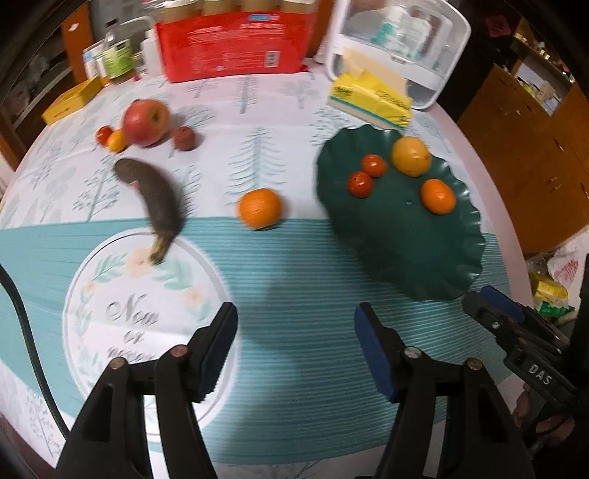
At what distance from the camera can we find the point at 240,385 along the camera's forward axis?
0.155 m

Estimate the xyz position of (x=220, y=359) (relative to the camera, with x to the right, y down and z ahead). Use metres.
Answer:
(-0.031, 0.047, 0.085)

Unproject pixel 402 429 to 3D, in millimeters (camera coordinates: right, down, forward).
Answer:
(30, 49, 41)

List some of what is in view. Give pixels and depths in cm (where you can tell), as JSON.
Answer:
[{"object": "blackened banana", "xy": [154, 199], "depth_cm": 18.1}, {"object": "yellow citrus", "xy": [411, 156], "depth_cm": 23.7}, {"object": "dark green scalloped plate", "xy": [405, 251], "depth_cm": 21.8}, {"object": "yellow tissue pack", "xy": [372, 98], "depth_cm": 27.7}, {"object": "white lidded box", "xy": [401, 40]}, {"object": "red carton", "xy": [235, 40]}]

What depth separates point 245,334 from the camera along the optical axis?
17.3cm

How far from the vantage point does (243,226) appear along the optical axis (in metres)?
0.211

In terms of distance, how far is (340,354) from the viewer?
17.6cm

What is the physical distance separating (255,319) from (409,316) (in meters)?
0.148

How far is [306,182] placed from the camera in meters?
0.243

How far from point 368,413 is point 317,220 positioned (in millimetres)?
194

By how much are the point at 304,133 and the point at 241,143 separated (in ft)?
0.285

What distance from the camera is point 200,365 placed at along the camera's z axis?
69 mm

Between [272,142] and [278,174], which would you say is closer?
[278,174]

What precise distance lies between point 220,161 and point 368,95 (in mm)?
245

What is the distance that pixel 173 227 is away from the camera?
18.6 cm

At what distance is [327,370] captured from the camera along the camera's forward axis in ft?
0.555

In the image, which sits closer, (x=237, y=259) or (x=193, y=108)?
(x=237, y=259)
